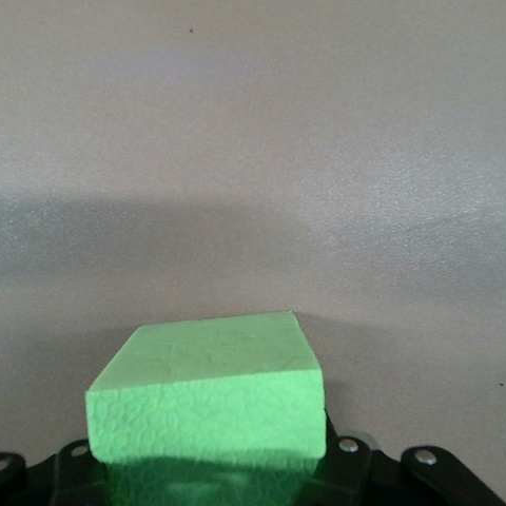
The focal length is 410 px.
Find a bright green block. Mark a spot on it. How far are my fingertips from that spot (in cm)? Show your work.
Where the fingertips would meet: at (224, 403), depth ≈ 16.4 cm
Bright green block: at (224, 390), depth ≈ 10.6 cm
Ahead = object depth - fingertip depth = 10.6 - 16.4 = -5.8 cm
Right of the fingertips ≈ 0.4 cm
Down from the fingertips ≈ -2.5 cm
Straight-line distance = √(ahead² + right² + down²) = √((-5.8)² + 0.4² + (-2.5)²) = 6.3 cm
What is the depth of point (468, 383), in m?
0.165
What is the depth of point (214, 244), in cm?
16.0
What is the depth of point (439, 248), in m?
0.160
